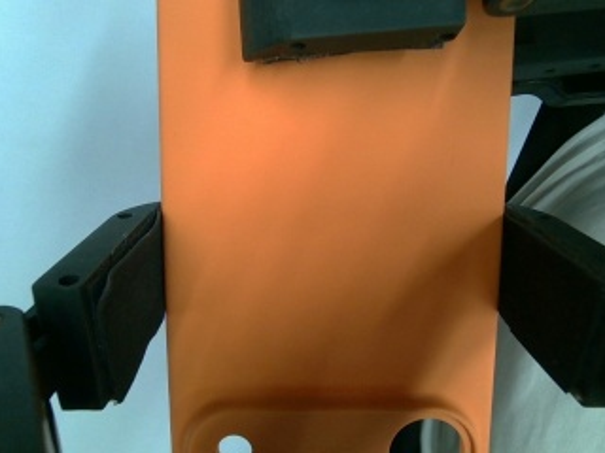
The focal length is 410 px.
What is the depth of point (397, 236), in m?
0.084
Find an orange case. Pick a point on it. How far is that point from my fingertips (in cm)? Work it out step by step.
Where the fingertips would meet: pixel (339, 234), depth ≈ 11.2 cm
Orange case: pixel (333, 165), depth ≈ 8.2 cm
Forward = object depth − fingertip depth = 8.2 − 11.2 = -3.0 cm
Right of the fingertips ≈ -0.4 cm
Down from the fingertips ≈ -1.4 cm
Distance = √(forward² + right² + down²) = √((-3.0)² + (-0.4)² + (-1.4)²) = 3.3 cm
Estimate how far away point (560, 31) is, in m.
0.099
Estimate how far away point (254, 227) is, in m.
0.083
